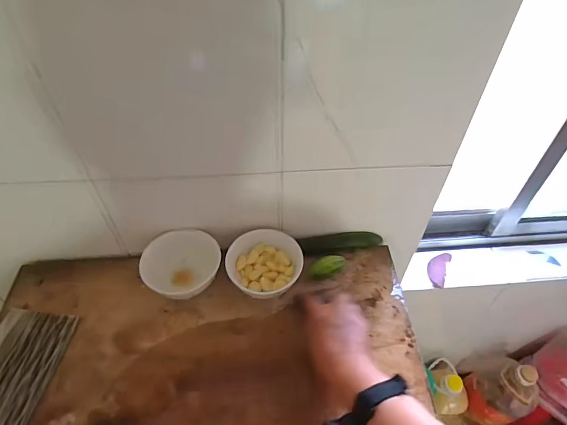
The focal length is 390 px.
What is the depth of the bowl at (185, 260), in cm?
56.9
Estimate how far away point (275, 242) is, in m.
0.551
